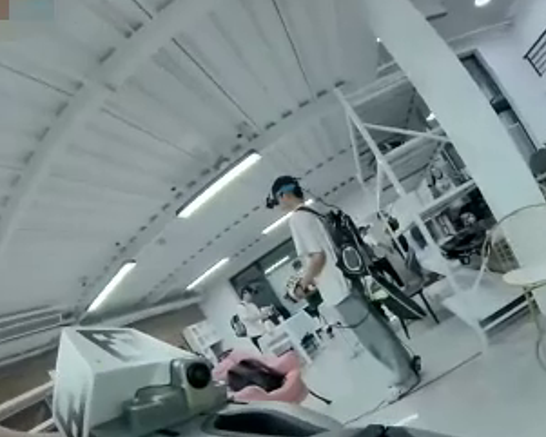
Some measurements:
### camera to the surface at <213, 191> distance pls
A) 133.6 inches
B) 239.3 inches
A

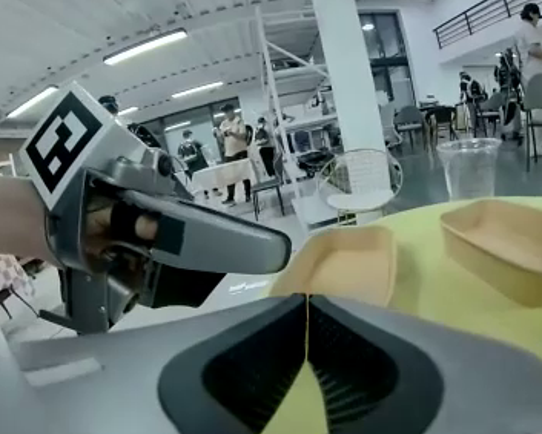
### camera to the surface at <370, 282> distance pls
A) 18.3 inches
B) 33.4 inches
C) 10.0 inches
C

